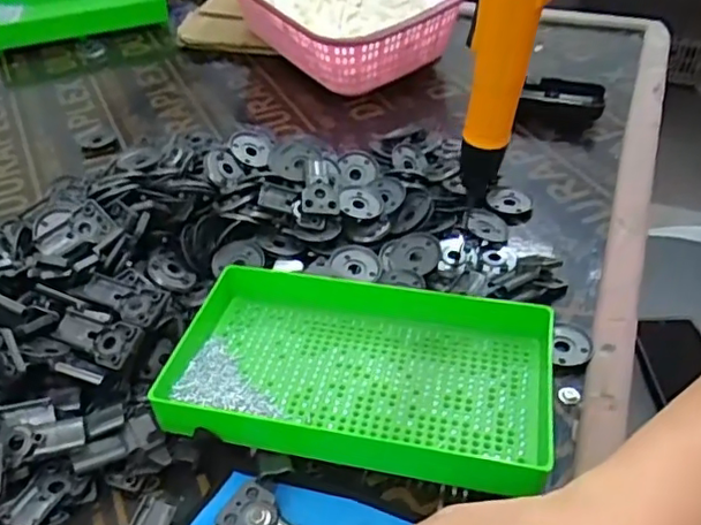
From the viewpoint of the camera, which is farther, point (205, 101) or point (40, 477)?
point (205, 101)

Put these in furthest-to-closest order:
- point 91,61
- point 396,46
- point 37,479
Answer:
1. point 91,61
2. point 396,46
3. point 37,479

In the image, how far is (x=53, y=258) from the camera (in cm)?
48.6

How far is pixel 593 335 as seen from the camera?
0.501 metres

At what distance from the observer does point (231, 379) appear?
445 mm

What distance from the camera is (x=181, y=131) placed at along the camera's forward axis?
0.760 metres

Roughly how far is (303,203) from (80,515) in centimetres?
30.6

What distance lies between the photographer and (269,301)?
0.512 m

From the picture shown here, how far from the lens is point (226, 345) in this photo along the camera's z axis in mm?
476

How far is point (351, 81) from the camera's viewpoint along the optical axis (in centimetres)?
77.6

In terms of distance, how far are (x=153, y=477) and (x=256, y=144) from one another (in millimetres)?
344

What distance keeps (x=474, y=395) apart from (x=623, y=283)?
0.179 metres

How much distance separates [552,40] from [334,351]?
1.940 feet

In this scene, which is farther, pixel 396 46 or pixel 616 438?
pixel 396 46

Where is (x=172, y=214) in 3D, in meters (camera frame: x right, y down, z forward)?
(-0.147, -0.038, 0.547)

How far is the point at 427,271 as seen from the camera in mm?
549

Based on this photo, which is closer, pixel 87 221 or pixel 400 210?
pixel 87 221

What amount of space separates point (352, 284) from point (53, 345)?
21.2cm

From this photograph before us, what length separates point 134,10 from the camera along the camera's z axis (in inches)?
37.67

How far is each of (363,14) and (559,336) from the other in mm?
525

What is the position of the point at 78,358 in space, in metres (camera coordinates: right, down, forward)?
(-0.184, 0.065, 0.436)

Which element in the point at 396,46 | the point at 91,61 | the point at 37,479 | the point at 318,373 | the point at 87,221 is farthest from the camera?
the point at 91,61

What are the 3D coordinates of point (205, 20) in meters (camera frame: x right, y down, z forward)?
(-0.196, -0.320, 0.931)
